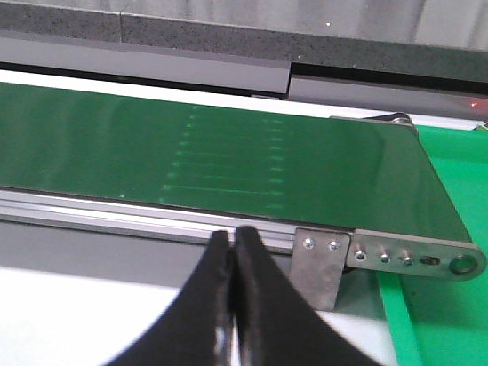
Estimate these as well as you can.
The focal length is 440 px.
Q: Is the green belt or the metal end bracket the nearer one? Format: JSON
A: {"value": "metal end bracket"}
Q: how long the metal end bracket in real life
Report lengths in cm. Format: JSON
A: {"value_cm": 8.2}
